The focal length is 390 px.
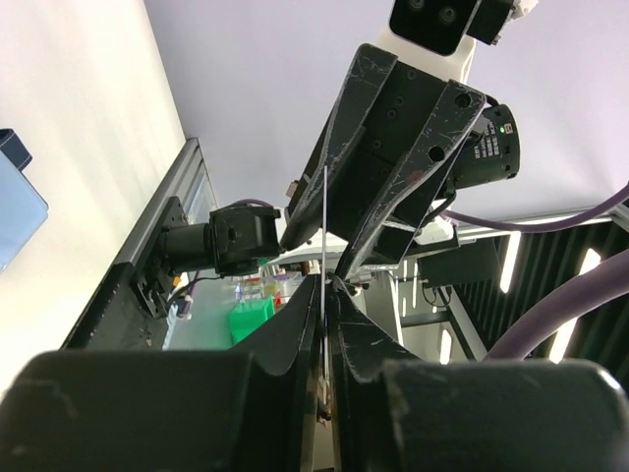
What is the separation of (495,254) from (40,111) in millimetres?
1032

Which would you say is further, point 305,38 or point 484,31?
point 305,38

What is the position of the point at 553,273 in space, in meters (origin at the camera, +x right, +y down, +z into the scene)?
(1.927, 0.306, 3.131)

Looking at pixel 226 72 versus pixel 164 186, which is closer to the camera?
pixel 164 186

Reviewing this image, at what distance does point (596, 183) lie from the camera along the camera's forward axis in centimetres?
84.8

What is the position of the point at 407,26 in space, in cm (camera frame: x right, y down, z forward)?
(4.8, -11.6, 20.9)

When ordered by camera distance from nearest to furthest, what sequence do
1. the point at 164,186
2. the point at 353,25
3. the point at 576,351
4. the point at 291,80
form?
the point at 164,186 < the point at 353,25 < the point at 291,80 < the point at 576,351

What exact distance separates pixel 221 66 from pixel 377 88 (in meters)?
0.56

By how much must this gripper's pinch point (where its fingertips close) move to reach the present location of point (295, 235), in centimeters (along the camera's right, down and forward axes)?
(-1.1, -2.0, 0.7)

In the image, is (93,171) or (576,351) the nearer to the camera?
(93,171)

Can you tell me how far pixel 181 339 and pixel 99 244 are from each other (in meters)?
0.22

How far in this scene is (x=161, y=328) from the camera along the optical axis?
46.9 cm

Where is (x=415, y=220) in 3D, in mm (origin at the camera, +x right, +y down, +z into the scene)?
(52, -9, 208)

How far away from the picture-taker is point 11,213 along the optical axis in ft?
0.79

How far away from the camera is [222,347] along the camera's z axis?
733 mm

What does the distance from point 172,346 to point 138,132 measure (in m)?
0.28

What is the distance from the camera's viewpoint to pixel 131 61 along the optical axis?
49.1 cm

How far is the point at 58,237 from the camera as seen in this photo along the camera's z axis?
0.31 m

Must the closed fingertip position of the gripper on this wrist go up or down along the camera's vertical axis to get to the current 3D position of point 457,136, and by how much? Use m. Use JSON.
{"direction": "up", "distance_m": 0.068}

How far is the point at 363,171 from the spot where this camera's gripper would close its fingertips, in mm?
89

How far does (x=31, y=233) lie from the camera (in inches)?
10.14

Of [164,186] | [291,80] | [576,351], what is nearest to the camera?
[164,186]

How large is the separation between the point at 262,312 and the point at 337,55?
50.9 cm

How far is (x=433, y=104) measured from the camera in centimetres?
20.1

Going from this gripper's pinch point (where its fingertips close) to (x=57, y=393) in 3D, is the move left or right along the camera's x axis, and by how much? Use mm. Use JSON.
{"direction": "left", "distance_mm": 23}

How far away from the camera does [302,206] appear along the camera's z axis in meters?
0.16

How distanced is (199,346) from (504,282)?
12.431ft
